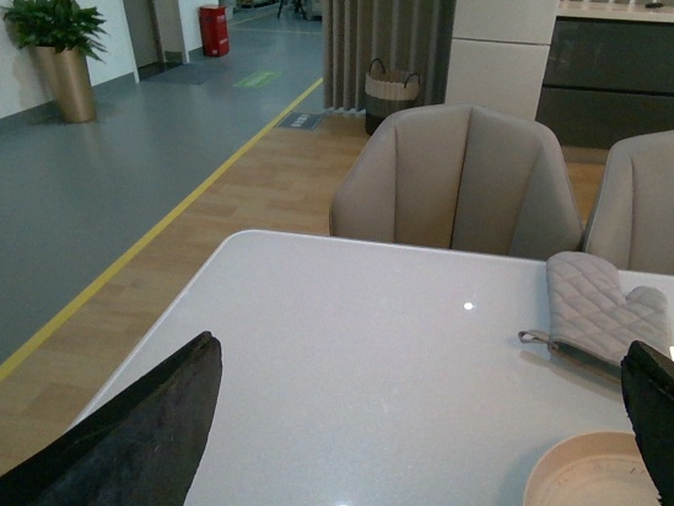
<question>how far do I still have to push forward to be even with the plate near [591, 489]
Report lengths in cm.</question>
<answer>The plate near [591, 489] lies ahead of the gripper tips, along the gripper axis, by 19.0 centimetres.</answer>
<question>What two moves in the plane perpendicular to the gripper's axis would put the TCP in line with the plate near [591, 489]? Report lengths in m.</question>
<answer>The sideways and vertical offset from the gripper's axis to the plate near [591, 489] is 0.185 metres right and 0.331 metres down.</answer>
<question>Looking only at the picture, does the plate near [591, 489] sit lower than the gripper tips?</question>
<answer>Yes.</answer>
